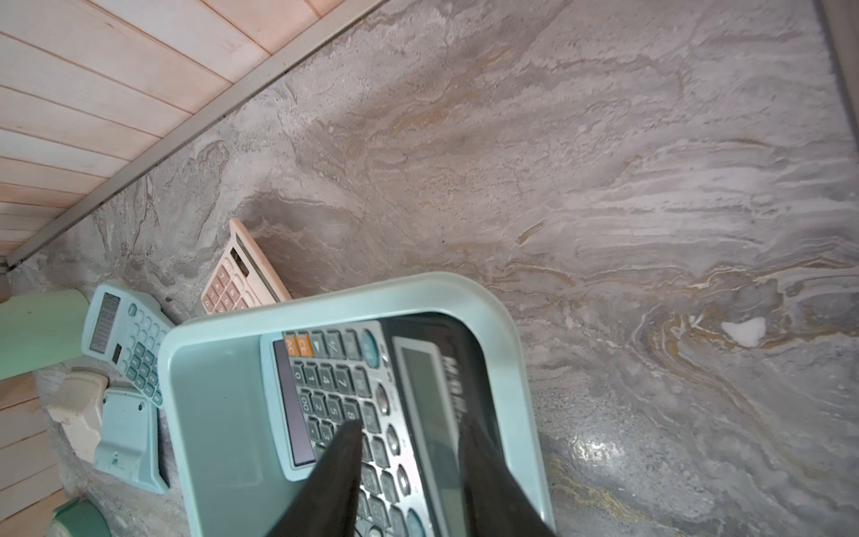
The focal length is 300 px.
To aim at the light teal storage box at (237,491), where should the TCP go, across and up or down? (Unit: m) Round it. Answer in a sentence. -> To aim the arm at the light teal storage box at (237,491), jog it 0.12 m to the left and 0.14 m down.
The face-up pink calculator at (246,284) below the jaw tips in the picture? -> No.
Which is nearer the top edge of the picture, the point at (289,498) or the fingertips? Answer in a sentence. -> The fingertips are nearer the top of the picture than the point at (289,498).
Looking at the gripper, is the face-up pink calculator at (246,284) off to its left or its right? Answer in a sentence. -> Relative to the end effector, the face-up pink calculator at (246,284) falls on the left.
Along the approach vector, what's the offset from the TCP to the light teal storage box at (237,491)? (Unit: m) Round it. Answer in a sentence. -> In the pointing direction, the distance still to close between the jaws and the light teal storage box at (237,491) is 0.06 m.
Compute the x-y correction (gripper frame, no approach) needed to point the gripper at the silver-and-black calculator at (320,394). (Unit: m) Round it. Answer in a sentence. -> Move the gripper 0.07 m to the left and 0.08 m down.
